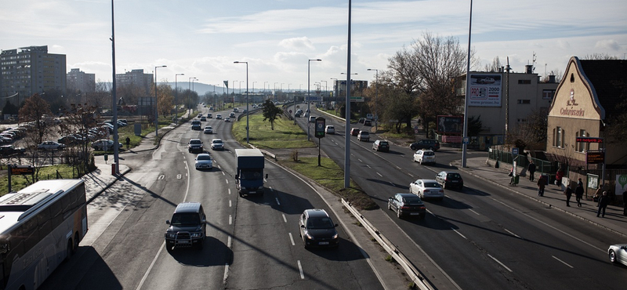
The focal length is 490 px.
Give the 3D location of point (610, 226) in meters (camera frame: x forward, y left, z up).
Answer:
(25.92, -15.66, -4.31)

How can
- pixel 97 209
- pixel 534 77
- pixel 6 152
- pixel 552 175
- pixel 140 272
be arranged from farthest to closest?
pixel 534 77 > pixel 6 152 > pixel 552 175 > pixel 97 209 > pixel 140 272

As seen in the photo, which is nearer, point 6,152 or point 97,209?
point 97,209

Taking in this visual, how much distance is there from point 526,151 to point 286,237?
32931mm

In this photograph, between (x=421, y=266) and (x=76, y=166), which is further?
(x=76, y=166)

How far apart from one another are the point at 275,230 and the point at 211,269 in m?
6.59

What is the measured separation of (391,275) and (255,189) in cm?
1710

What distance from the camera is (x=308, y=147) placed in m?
66.6

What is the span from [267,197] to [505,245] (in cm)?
1636

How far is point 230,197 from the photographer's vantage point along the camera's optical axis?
33.7m

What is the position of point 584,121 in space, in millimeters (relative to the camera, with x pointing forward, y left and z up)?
(39344, -21639, 1910)

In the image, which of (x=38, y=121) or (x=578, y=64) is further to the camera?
(x=38, y=121)

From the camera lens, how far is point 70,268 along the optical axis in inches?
760

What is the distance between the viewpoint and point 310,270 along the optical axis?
18.7 m

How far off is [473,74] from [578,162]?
116 ft

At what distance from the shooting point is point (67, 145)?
4803 cm

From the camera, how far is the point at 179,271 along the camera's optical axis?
18641mm

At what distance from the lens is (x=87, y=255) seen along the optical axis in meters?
21.0

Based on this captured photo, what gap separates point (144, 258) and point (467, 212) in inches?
730

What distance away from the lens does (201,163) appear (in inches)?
1842

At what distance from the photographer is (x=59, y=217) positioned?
18.8 m

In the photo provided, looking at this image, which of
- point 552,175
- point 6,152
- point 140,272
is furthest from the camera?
point 6,152

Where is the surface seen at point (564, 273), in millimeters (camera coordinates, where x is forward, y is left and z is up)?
(18500, -9439, -4845)
